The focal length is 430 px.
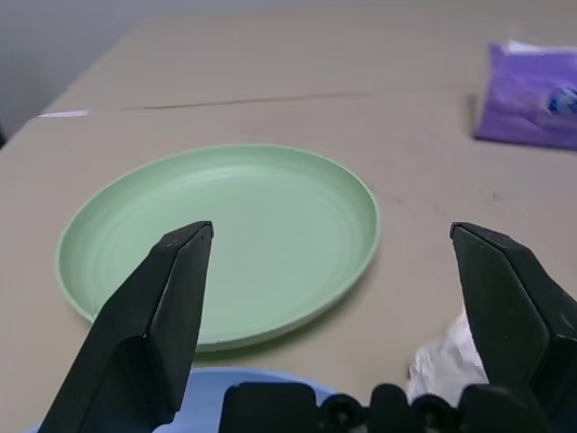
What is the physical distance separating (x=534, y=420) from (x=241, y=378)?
132 millimetres

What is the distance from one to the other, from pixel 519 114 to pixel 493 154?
0.038 m

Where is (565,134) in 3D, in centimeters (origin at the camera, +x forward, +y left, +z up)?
(34.2, -23.0, 6.8)

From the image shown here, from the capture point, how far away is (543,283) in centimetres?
8.8

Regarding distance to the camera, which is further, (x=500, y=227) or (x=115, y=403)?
(x=500, y=227)

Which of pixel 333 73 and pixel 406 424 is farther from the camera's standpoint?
pixel 333 73

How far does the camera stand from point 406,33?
27.65 inches

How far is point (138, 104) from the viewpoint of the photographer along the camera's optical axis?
497 mm

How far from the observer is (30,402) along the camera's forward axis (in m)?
0.194

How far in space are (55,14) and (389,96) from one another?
3.777 feet

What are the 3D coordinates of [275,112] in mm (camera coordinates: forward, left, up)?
(454, 14, 112)

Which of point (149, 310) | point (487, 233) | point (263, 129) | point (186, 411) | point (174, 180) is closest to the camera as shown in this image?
point (149, 310)

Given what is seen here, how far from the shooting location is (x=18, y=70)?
1.326 meters

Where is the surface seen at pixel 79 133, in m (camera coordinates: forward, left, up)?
(0.436, 0.211, 0.084)

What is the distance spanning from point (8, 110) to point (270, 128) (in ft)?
4.460

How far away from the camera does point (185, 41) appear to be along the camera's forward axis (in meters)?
0.736

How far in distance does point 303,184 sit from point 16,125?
147.8 cm

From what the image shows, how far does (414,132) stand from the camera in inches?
15.60

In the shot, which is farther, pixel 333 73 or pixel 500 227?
pixel 333 73

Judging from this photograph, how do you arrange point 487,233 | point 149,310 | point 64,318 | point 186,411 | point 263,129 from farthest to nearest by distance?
point 263,129 > point 64,318 > point 186,411 > point 487,233 > point 149,310

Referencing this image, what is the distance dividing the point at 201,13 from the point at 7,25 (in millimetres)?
693

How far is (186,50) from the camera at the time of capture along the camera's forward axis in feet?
2.254

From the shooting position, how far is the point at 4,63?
4.311ft
